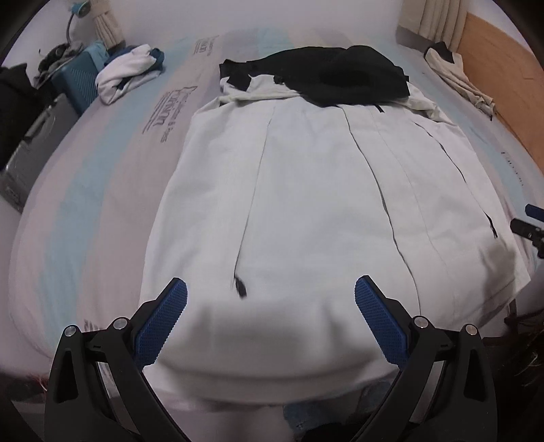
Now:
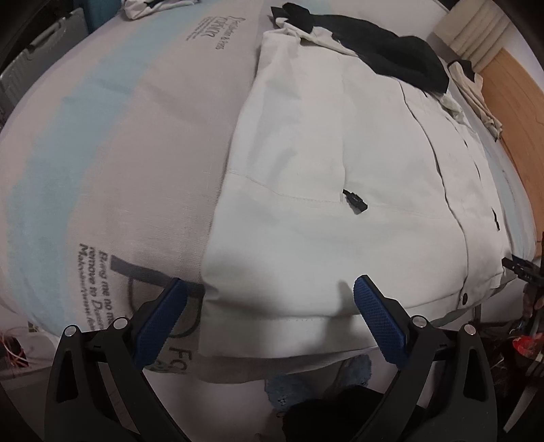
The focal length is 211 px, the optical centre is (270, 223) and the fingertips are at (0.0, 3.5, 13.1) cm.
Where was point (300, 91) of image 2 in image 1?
[214, 178]
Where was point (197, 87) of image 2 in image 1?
[141, 195]
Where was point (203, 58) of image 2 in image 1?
[149, 156]
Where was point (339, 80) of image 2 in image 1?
[262, 141]
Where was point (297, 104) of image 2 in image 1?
[208, 195]
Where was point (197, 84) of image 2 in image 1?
[141, 191]
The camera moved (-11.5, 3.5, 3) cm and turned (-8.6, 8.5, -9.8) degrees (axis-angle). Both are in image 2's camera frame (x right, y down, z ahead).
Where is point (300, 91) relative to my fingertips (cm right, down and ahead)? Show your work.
Same point in image 1: (214, 178)
Lens distortion: too large to triangulate
Depth by eye ≈ 16.5 cm
Right of the camera ≈ 2.7 cm
Down from the camera ≈ -12.1 cm
Offset = (right, down, depth) - fingertips = (2.7, -12.1, 16.5) - (0.0, 3.5, 13.1) = (2.7, -15.6, 3.4) cm
Between the fingers? no
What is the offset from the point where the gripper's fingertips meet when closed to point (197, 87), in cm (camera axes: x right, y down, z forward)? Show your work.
Same point in image 1: (141, 195)
Lens distortion: too large to triangulate
Depth by eye ≈ 16.9 cm
Right of the camera ≈ -7.3 cm
Down from the camera ≈ -13.6 cm
Offset = (right, down, depth) - fingertips = (-7.3, -13.6, 16.9) - (0.0, 3.5, 13.1) = (-7.3, -17.1, 3.8) cm
Between the fingers? no
